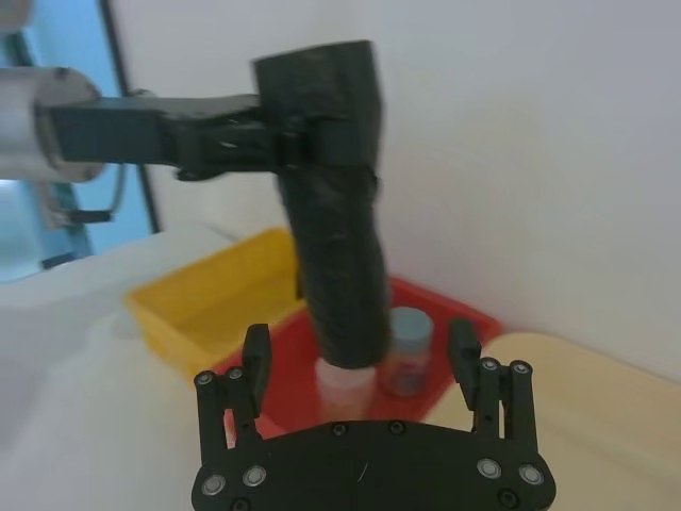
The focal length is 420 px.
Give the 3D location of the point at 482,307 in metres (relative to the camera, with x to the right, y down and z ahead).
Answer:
(0.154, 0.057, 0.459)

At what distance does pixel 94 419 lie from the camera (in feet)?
1.357

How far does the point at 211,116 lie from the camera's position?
170 millimetres

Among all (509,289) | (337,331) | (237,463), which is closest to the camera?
(237,463)

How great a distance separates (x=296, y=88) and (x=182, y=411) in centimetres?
36.5

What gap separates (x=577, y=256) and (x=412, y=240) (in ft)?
0.582

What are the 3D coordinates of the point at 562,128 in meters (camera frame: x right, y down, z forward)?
(0.177, -0.102, 0.333)

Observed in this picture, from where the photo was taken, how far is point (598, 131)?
0.317 metres

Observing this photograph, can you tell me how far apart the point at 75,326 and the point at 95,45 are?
58.9cm

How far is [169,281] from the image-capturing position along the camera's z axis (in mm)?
515

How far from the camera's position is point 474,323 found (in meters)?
0.440

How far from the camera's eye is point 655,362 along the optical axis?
35.4cm

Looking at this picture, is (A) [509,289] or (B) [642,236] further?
(A) [509,289]

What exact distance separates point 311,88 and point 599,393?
1.238ft

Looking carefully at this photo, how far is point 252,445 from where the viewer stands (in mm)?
109

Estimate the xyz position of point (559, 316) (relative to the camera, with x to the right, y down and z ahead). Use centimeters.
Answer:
(20.9, 5.9, 40.1)

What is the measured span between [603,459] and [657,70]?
317 mm

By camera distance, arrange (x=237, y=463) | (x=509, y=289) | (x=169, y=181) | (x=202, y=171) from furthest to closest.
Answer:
(x=169, y=181) > (x=509, y=289) > (x=202, y=171) > (x=237, y=463)

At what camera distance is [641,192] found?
0.313 m

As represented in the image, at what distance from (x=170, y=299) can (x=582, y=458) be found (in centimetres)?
47.1

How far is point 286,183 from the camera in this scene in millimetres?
192

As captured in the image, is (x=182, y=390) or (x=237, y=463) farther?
(x=182, y=390)

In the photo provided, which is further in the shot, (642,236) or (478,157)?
(478,157)
